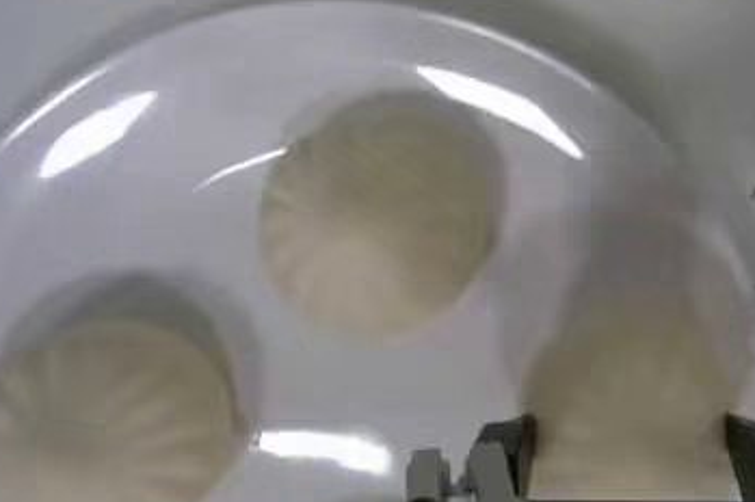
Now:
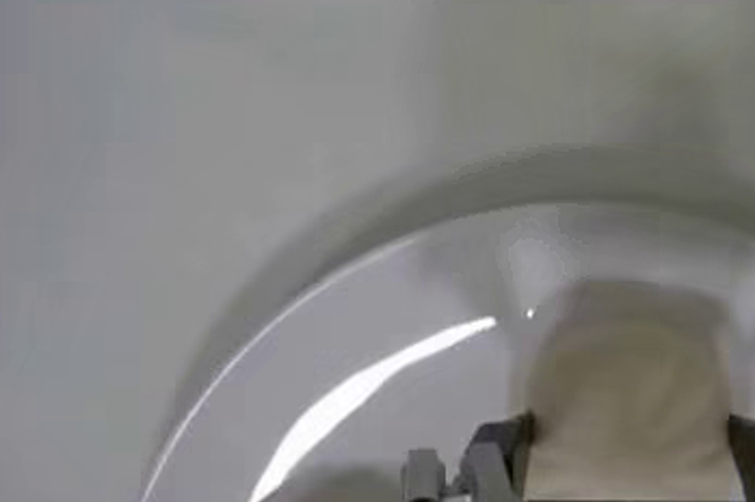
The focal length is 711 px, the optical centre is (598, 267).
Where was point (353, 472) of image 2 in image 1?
[138, 279]
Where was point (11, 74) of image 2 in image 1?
out of view
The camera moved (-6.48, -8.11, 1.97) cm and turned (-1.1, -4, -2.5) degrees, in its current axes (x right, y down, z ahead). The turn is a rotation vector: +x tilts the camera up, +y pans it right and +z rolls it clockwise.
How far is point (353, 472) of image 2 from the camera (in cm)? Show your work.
In image 1: (138, 279)
Lens distortion: small
With the camera's turn undone = (138, 279) rotated by (1.1, 4, 2.5) degrees = (206, 247)
Disparity in y = 247 - 472 = -225 px
Pixels from centre = 247 - 267 = -20 px
Depth = (focal length · move down - pixels from centre · move ahead) / disparity = (711 · (-8.11) - (-20) · 1.97) / (-225) = (-5766.21 - (-39.4)) / (-225) = -5726.81 / (-225) = 25.5 cm
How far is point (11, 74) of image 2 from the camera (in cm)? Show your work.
In image 1: out of view, so can't triangulate
Depth ≈ 25.4 cm
